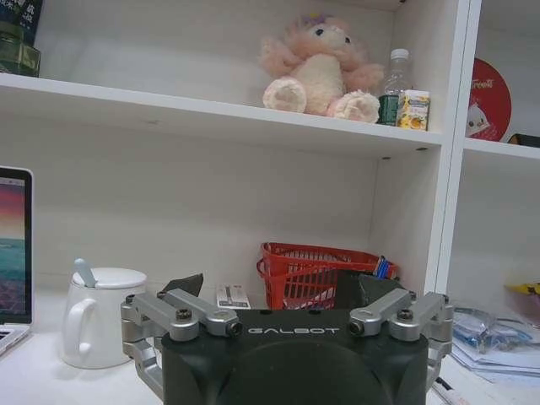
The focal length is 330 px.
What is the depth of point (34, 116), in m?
0.679
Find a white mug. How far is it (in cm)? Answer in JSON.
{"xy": [90, 345], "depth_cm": 36.0}
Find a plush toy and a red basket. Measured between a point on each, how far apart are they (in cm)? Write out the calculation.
Plush toy: at (325, 76), depth ≈ 60.9 cm
Red basket: at (299, 273), depth ≈ 56.1 cm
Offset in the image plane ≈ 35.9 cm
Depth offset = 60.9 - 56.1 = 4.8 cm
Straight-line distance = √(offset in the image plane² + depth offset²) = √(35.9² + 4.8²) = 36.2 cm
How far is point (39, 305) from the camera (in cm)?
53.1
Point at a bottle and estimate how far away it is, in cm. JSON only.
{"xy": [398, 82], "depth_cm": 61.9}
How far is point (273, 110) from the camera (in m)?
0.495
